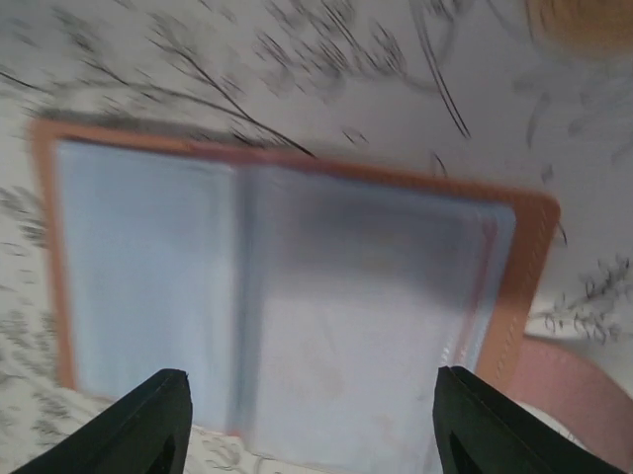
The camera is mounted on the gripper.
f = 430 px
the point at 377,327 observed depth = 132 mm
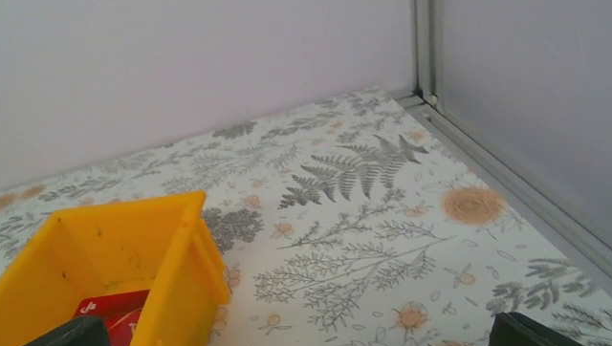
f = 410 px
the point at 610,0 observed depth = 285 mm
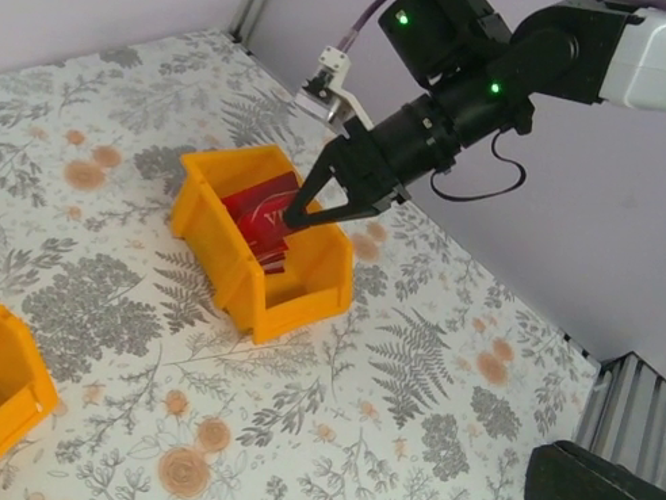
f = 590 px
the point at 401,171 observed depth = 477 mm
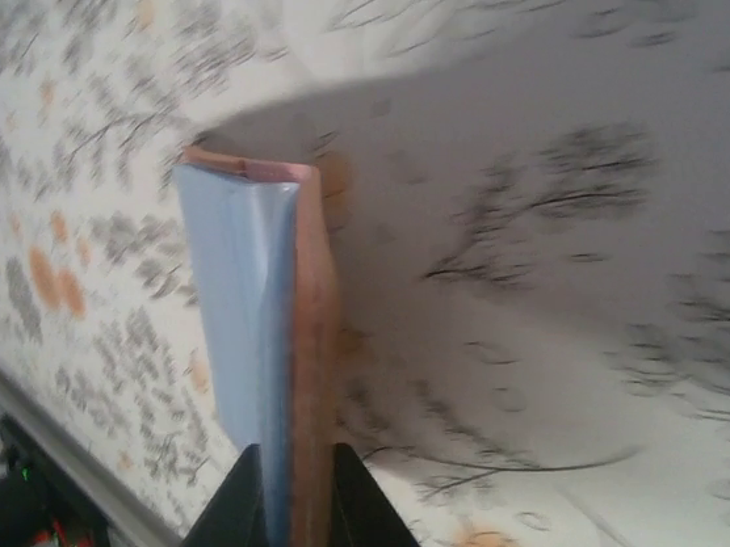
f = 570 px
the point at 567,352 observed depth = 118 mm
